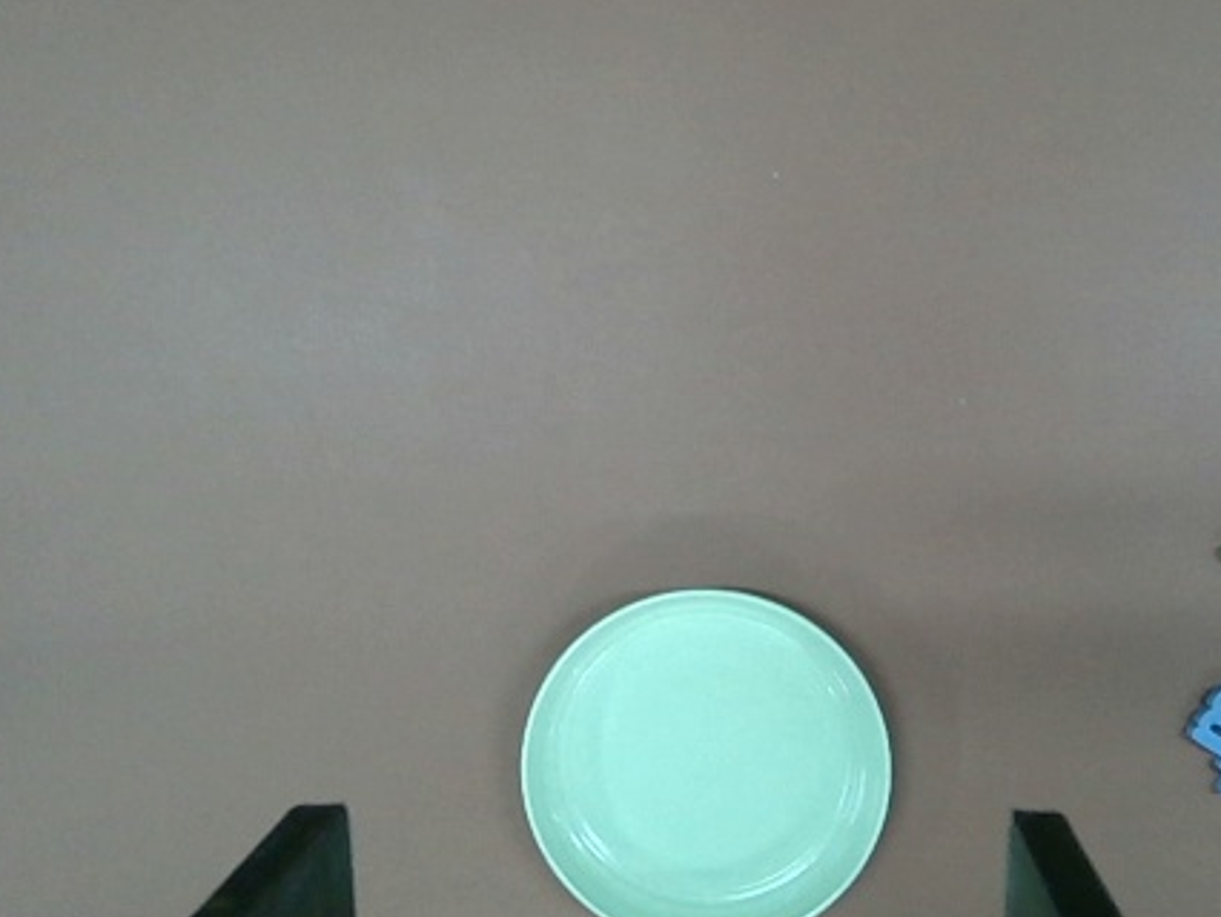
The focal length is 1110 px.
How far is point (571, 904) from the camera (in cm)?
62.9
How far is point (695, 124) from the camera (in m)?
0.60
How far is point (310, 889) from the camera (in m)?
0.14
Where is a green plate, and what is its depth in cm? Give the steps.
Location: (703, 743)
Opposite edges: (523, 770), (889, 770)
Apparent size = 889 - 523 = 366 px
Physical size ~ 20.0 cm
Depth = focal length * physical size / apparent size = 1110 * 20.0 / 366 = 60.7 cm
